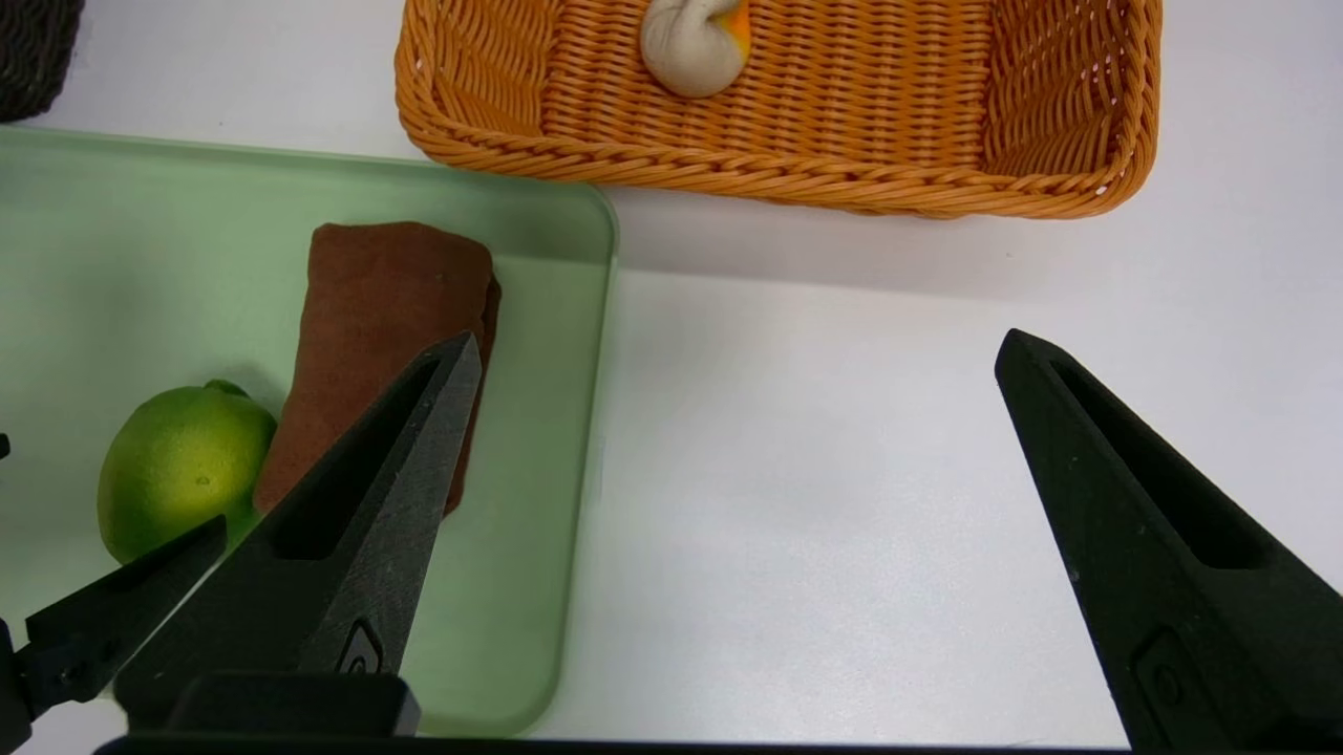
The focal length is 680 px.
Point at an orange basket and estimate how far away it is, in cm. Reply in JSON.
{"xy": [944, 108], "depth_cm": 34.0}
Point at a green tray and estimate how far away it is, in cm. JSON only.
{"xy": [155, 229], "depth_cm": 35.4}
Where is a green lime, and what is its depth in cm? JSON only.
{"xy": [184, 459], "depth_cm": 27.0}
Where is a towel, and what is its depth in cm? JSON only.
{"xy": [403, 286], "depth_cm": 29.0}
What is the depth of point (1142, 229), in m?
0.344
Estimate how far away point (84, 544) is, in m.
0.325
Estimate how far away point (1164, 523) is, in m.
0.076
